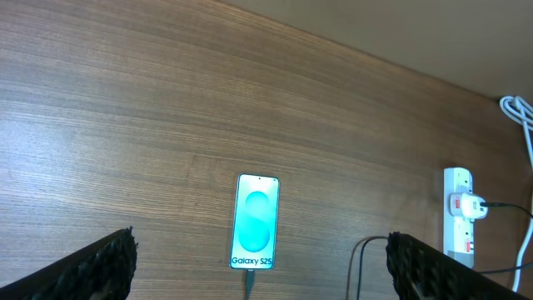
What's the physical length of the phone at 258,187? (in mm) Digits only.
145

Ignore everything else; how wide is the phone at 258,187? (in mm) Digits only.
70

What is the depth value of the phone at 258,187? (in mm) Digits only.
442

